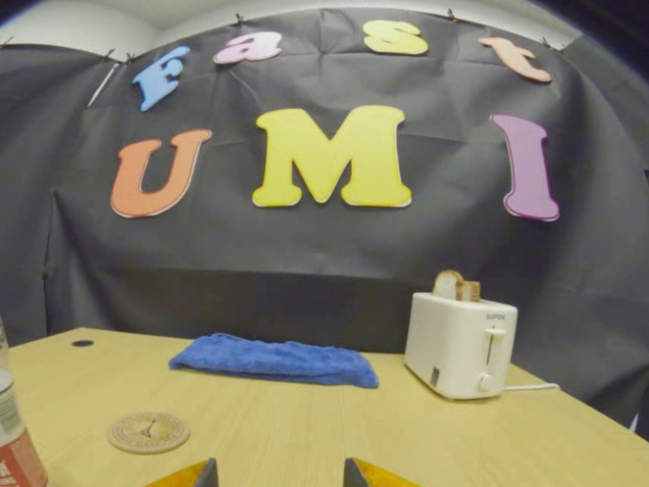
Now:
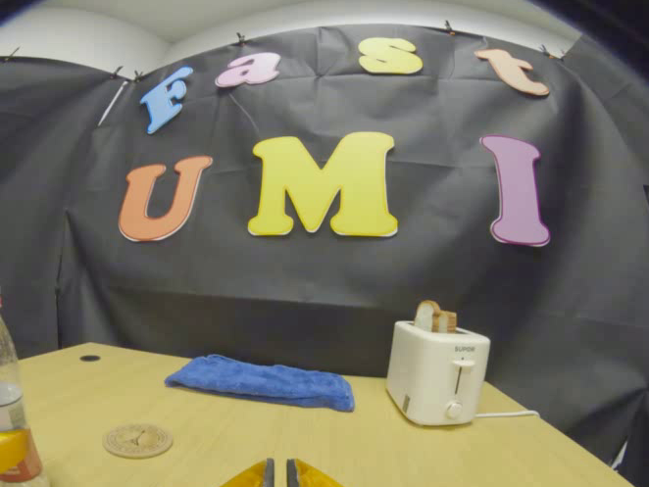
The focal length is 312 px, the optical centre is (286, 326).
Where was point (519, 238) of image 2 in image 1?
[531, 212]
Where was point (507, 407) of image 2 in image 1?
[528, 380]
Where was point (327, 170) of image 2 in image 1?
[336, 141]
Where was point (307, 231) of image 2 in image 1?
[316, 202]
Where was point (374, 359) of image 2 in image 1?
[387, 334]
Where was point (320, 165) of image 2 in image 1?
[328, 136]
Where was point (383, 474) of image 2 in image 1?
[432, 451]
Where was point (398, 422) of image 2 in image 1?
[427, 397]
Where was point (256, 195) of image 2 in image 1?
[261, 166]
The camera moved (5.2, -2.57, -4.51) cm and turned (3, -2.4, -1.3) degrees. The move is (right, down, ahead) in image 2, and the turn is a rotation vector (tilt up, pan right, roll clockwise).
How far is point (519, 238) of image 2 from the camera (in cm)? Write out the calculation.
Same point in image 1: (531, 212)
Lens distortion: too large to triangulate
Estimated depth ~ 50.8 cm
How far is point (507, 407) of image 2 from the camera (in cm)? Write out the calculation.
Same point in image 1: (528, 380)
Lens distortion: too large to triangulate
Estimated depth ~ 49.5 cm
